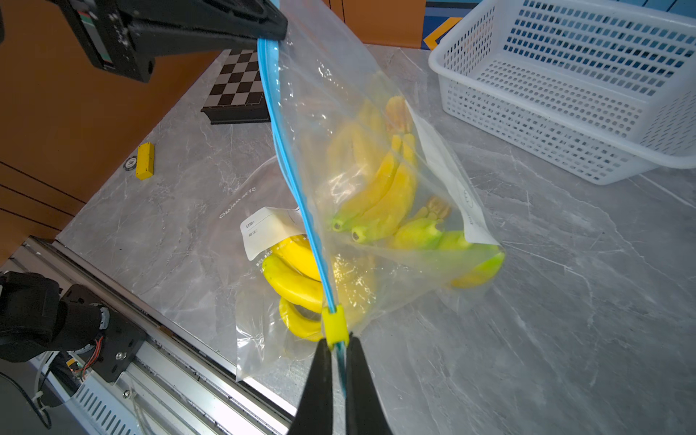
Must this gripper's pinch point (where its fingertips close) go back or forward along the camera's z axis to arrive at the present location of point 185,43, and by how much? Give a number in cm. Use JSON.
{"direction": "forward", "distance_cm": 3.8}

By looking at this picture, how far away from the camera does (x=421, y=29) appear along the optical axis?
57.8 cm

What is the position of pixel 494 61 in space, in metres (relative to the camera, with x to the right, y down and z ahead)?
(0.326, -0.297, 0.513)

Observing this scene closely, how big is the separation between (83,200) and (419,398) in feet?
2.653

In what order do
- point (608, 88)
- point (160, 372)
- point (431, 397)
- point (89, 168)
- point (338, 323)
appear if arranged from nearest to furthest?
point (338, 323) → point (431, 397) → point (160, 372) → point (608, 88) → point (89, 168)

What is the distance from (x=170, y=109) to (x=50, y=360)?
1.880 ft

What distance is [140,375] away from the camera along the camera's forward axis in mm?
364

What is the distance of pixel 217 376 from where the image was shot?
34.8 cm

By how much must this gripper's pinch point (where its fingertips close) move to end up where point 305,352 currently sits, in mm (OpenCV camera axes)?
(-48, 125, 233)

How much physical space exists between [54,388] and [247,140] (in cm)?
49.0

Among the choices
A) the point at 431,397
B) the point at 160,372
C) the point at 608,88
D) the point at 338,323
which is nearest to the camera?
the point at 338,323

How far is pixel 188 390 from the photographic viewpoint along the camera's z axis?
34.4cm

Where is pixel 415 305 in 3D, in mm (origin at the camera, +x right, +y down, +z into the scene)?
(104, 120, 341)

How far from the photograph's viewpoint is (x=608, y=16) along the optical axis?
15.53 inches

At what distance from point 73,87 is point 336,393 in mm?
755

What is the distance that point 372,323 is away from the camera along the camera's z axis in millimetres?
340

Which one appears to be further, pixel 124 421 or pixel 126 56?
pixel 124 421

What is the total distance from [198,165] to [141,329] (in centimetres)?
30.8

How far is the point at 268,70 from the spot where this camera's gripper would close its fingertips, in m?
0.146

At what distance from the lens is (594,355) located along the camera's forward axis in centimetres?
28.6

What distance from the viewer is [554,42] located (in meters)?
0.455

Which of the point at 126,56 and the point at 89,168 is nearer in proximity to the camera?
the point at 126,56

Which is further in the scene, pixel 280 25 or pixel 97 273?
pixel 97 273

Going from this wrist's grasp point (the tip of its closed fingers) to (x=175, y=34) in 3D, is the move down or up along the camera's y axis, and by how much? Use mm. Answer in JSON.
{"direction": "up", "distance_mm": 138}

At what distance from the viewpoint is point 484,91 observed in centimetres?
35.3

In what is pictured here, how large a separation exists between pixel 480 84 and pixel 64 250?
32.29 inches

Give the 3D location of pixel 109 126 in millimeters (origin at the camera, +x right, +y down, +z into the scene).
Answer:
(-553, -192, 582)
